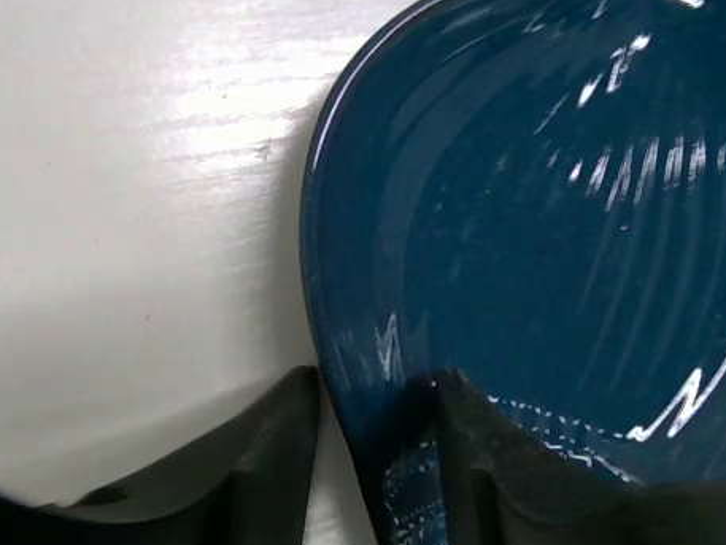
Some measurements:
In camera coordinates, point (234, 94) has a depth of 135 mm.
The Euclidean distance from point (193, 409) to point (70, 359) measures 26 mm.
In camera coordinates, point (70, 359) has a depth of 129 mm.
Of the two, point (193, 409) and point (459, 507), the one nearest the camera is point (459, 507).
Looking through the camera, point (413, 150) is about 135 mm away.
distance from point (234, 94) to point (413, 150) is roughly 40 mm
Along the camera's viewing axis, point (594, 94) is 144 mm out.
